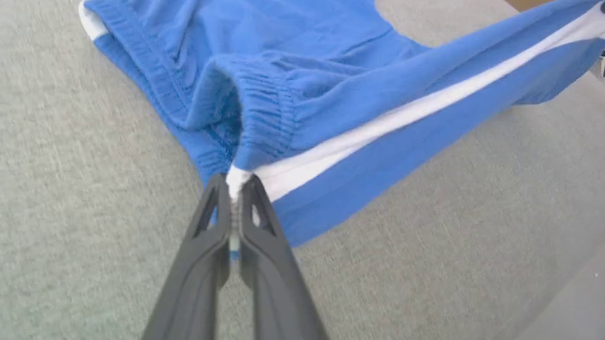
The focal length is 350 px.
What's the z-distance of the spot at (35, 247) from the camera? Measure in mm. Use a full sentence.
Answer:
The distance from the camera to the spot at (35, 247) is 131 mm.
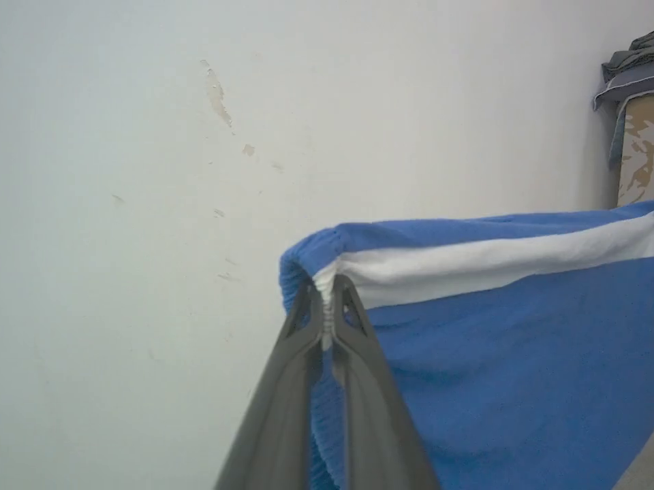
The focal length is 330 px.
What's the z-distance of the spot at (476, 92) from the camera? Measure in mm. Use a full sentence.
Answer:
The distance from the camera to the spot at (476, 92) is 661 mm.
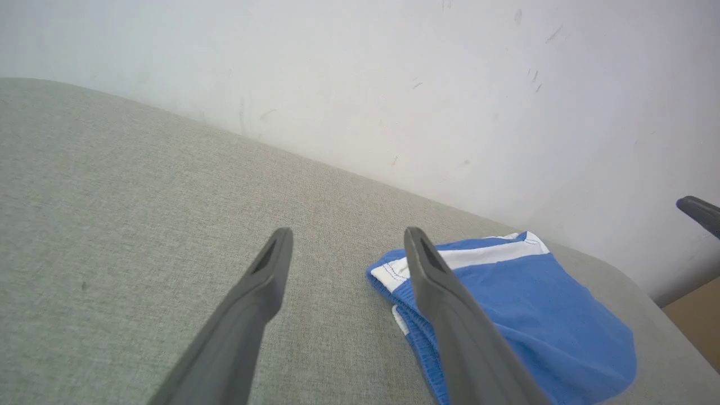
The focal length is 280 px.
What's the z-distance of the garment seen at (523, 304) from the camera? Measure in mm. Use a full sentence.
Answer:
The distance from the camera to the garment seen at (523, 304) is 250 mm.
